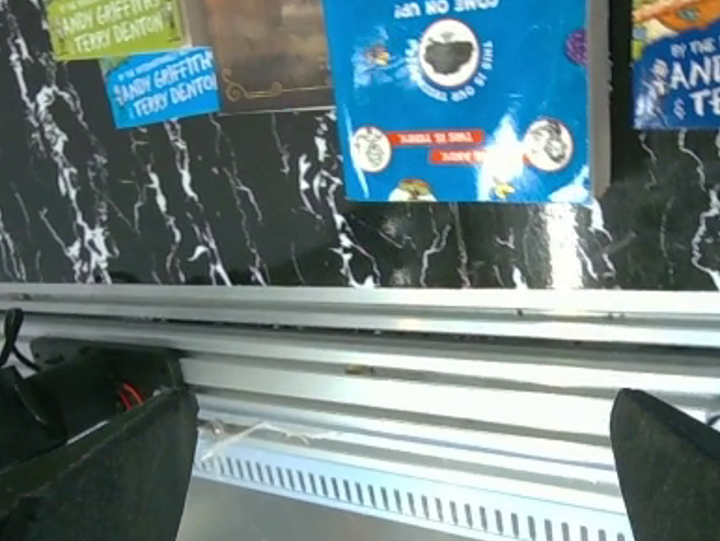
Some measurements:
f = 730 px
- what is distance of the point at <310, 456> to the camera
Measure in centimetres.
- It's 53.3 cm away.
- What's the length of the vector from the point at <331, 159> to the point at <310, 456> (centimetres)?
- They're about 22.2 cm apart.
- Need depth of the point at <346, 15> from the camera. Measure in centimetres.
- About 35.4 cm from the camera.
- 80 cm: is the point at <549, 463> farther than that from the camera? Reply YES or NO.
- NO
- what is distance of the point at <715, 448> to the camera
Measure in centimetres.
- The camera is 10.3 cm from the point at <715, 448>.
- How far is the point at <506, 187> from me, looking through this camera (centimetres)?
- Somewhere near 34.0 cm.
